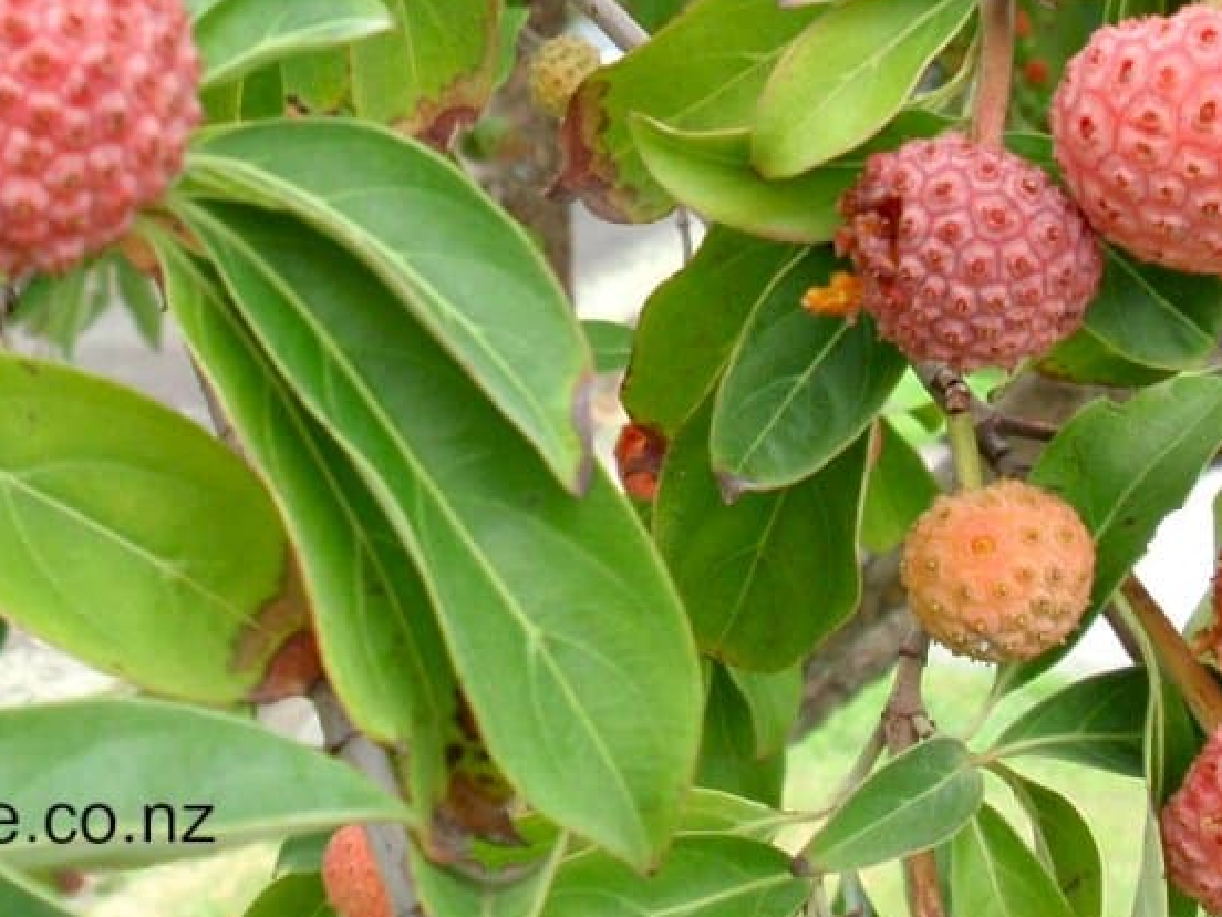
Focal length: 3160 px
[INFO] camera range to the pink fruit located at column 18, row 87: 27.7 cm.
[INFO] depth to the glossy green leaf located at column 490, row 541: 29.9 cm.
[INFO] depth of the spot at column 1161, row 452: 36.1 cm.
[INFO] the spot at column 58, row 71 observed depth: 27.7 cm.
